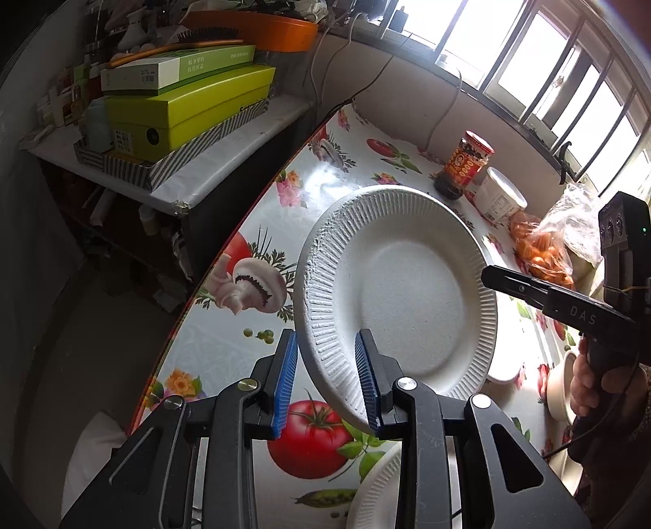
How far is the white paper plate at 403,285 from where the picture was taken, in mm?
165mm
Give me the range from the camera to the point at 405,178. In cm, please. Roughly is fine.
42cm
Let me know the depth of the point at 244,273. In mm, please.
221mm
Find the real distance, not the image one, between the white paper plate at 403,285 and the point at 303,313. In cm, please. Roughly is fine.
8cm
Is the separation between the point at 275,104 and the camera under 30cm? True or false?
false
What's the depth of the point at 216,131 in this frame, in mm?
309mm
